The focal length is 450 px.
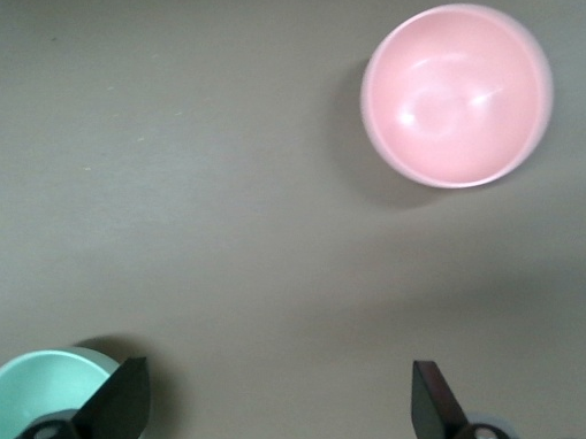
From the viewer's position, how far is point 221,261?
0.41m

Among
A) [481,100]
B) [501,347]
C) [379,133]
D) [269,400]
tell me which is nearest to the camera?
[379,133]

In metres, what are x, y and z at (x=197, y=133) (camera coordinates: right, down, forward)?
(-0.086, -0.077, 0.404)

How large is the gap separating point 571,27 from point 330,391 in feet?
1.25

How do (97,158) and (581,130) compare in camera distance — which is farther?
(97,158)

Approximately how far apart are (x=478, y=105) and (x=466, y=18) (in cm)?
7.1

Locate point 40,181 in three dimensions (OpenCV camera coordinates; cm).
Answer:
(-23.4, -3.6, 42.3)

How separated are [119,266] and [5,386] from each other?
13.0cm

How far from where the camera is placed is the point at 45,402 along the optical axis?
0.42 metres

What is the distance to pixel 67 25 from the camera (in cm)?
41.3

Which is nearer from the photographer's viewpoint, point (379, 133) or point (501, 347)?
point (379, 133)

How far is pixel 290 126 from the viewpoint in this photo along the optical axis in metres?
0.39

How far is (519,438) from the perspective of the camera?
38.6 centimetres

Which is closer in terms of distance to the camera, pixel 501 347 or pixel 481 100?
pixel 481 100

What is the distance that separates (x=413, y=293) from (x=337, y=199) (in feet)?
0.35

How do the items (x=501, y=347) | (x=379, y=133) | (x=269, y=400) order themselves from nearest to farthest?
(x=379, y=133), (x=501, y=347), (x=269, y=400)

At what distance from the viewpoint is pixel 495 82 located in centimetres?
35.0

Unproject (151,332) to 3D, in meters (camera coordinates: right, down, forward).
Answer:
(-0.130, 0.104, 0.419)

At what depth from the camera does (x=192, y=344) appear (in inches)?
16.35

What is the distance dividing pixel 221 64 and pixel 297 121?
0.09 metres

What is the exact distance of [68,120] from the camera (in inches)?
16.42

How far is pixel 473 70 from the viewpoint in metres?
0.36

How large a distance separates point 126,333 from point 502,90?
1.290ft
